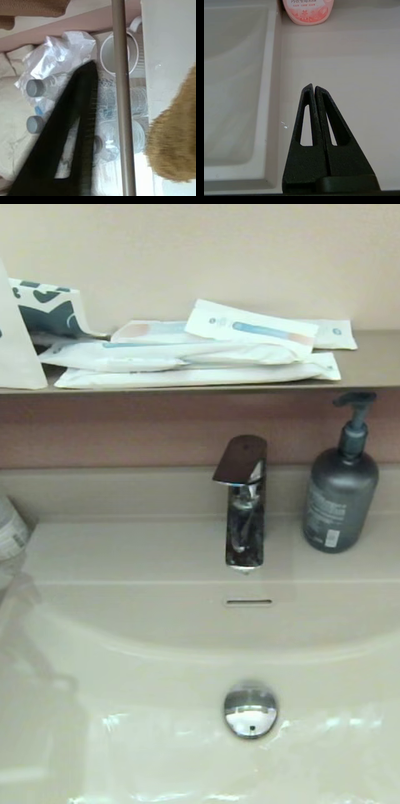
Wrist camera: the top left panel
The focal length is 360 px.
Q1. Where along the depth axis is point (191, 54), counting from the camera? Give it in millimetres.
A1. Roughly 248 millimetres from the viewpoint.

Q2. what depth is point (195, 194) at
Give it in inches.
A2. 9.8 inches or so.

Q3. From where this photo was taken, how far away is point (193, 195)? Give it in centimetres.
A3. The camera is 24.9 centimetres from point (193, 195).

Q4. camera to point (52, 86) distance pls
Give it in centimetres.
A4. It's about 70.0 centimetres away.

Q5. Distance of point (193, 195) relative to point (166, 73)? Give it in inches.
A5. I'd say 3.5 inches.

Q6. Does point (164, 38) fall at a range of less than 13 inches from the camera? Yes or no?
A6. yes

